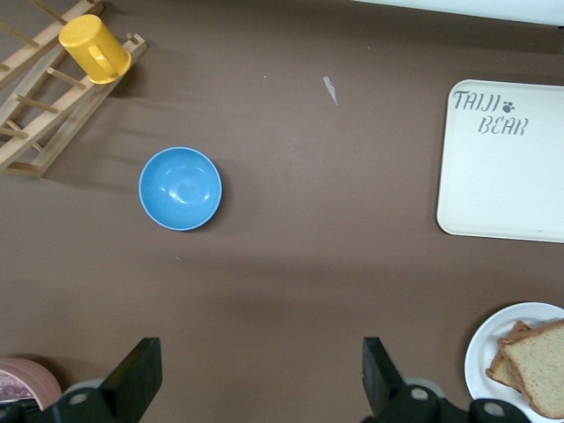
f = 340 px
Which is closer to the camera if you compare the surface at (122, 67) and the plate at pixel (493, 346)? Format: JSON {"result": "surface at (122, 67)"}
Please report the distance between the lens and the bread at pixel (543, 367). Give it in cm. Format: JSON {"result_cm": 54.4}
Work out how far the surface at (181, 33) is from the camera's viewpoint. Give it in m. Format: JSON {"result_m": 0.585}
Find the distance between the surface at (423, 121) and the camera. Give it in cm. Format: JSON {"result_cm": 58.6}
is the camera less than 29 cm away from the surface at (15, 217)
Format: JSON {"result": false}
